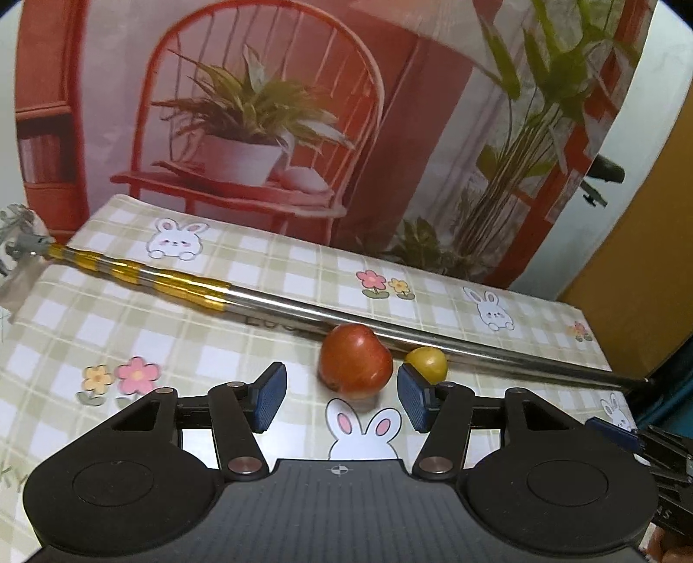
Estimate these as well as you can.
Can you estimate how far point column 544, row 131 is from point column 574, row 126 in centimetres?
8.3 centimeters
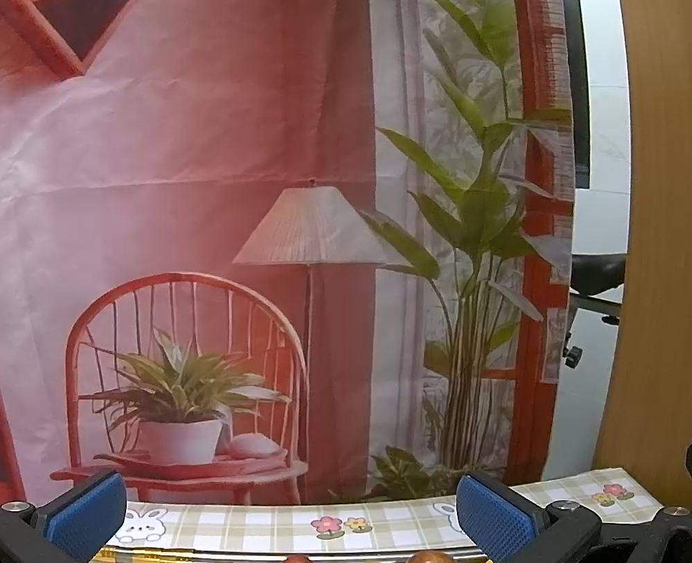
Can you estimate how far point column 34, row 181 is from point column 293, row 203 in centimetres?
39.2 centimeters
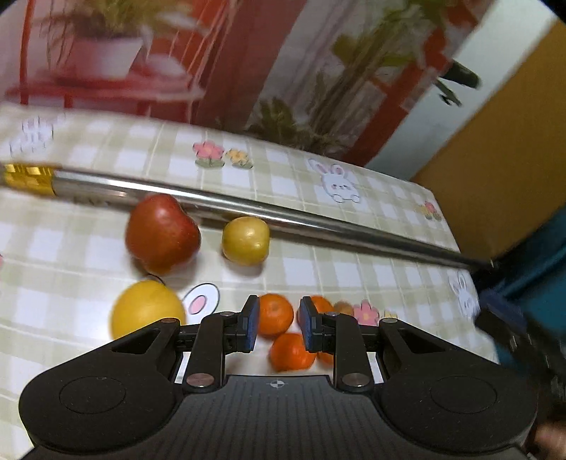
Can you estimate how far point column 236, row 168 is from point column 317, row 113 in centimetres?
31.9 centimeters
